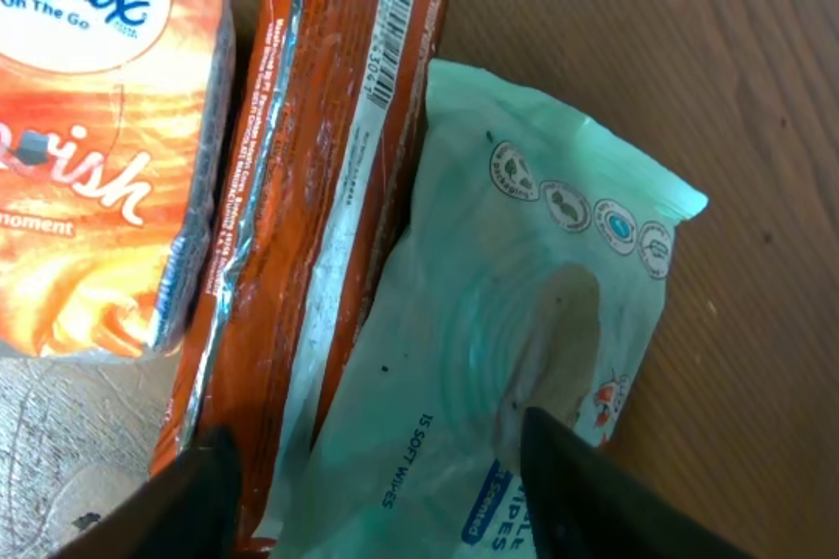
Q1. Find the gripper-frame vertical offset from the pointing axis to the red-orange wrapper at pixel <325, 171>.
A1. The gripper should go 4.9 cm up.

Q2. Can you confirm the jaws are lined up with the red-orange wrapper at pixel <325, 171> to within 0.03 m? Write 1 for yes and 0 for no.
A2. 0

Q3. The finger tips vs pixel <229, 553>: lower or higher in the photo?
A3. In the photo, the finger tips appear higher than pixel <229, 553>.

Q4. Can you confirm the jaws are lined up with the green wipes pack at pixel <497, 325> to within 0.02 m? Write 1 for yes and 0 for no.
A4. 0

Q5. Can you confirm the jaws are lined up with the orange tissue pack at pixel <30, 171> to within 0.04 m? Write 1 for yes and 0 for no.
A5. 0

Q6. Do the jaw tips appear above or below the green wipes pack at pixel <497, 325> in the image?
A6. The jaw tips appear below the green wipes pack at pixel <497, 325> in the image.

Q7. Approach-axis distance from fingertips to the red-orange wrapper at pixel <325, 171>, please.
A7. Around 2.8 cm forward.

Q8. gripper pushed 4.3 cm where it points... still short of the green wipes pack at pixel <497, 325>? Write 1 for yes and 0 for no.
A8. 0

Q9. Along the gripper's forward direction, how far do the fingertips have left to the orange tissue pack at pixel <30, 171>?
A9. 1.1 cm ahead.

